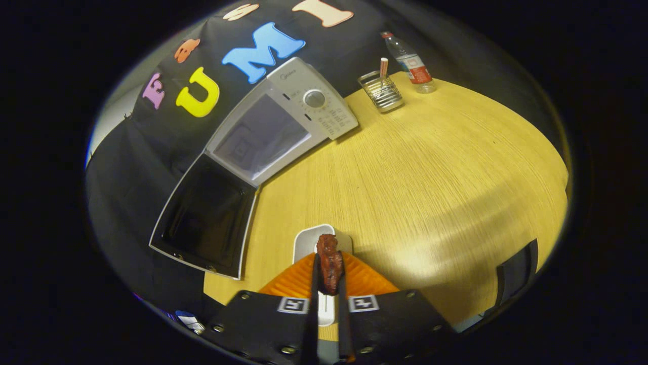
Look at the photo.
1. depth from camera for the microwave @ column 283, row 121
(a) 1447 millimeters
(b) 2888 millimeters
(c) 363 millimeters
(d) 725 millimeters
c
2. I need to know which of the white plate @ column 310, row 239 and the surface at column 414, row 264 is farther from the camera.
(a) the surface at column 414, row 264
(b) the white plate @ column 310, row 239
b
3. Less than 320 millimeters between the lens and the table @ column 430, row 167?
(a) No
(b) Yes
b
4. Distance from camera: which is greater, the surface at column 372, row 259 or the surface at column 407, row 157?
(a) the surface at column 407, row 157
(b) the surface at column 372, row 259
a
